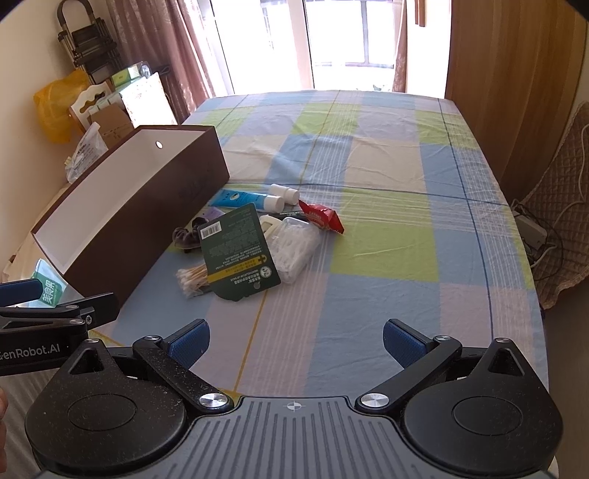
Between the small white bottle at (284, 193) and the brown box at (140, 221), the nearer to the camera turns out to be the brown box.
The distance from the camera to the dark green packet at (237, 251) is 0.341 m.
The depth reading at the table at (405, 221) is 0.393 m.
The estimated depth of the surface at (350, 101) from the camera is 0.662 m.
